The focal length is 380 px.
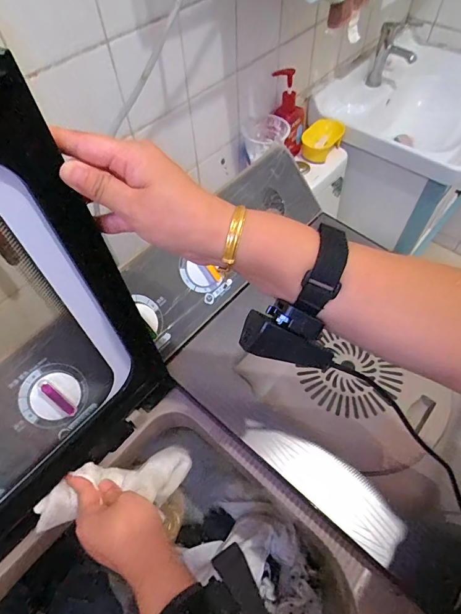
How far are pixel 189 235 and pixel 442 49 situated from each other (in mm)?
1603

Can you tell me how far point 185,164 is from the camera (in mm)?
926

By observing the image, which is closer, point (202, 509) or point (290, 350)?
point (290, 350)

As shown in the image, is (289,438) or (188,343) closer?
(289,438)

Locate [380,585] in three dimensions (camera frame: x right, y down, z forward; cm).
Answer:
(16.5, 30.6, 41.4)

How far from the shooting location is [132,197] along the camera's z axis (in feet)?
0.830

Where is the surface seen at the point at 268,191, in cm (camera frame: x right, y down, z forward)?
(6.1, -18.7, 60.7)

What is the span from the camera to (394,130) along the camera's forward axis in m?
1.373

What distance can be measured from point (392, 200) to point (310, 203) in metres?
0.702

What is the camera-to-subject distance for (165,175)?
0.836ft

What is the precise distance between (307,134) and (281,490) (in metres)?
0.987

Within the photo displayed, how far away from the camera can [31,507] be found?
42.3cm

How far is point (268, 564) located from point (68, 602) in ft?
1.113

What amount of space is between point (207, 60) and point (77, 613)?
42.25 inches

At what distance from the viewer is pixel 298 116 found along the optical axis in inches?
42.30

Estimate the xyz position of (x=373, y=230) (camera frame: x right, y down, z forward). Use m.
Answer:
(0.516, -0.278, 1.361)

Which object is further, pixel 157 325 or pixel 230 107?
pixel 230 107

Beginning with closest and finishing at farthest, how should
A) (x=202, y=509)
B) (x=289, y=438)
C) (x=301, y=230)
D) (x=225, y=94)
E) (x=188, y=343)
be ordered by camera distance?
(x=301, y=230) → (x=289, y=438) → (x=188, y=343) → (x=202, y=509) → (x=225, y=94)

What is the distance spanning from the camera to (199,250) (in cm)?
27.0

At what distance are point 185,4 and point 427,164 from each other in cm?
75.9

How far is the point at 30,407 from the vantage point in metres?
0.423

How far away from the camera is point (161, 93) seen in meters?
0.768

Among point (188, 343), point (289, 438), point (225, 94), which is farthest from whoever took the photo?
point (225, 94)
